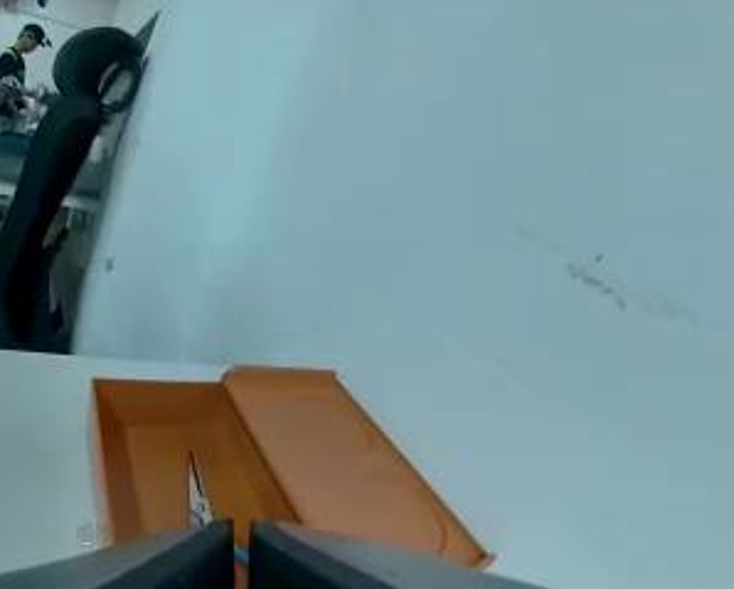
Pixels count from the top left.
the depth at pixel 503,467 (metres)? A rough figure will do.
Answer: 0.34 metres.
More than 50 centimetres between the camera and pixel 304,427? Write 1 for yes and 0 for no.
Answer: 0
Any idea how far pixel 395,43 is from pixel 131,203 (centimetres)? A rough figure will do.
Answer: 53 centimetres.
